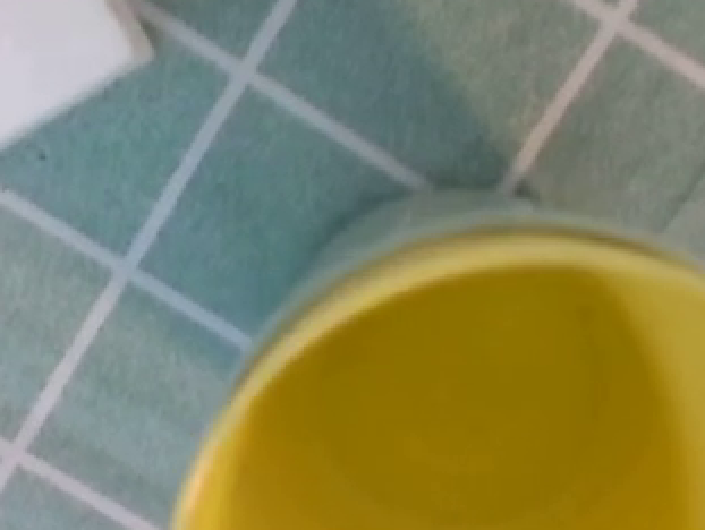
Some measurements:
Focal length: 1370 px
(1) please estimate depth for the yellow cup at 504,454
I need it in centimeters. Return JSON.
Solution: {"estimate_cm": 23.3}
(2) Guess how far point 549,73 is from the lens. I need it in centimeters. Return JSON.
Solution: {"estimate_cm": 22.4}
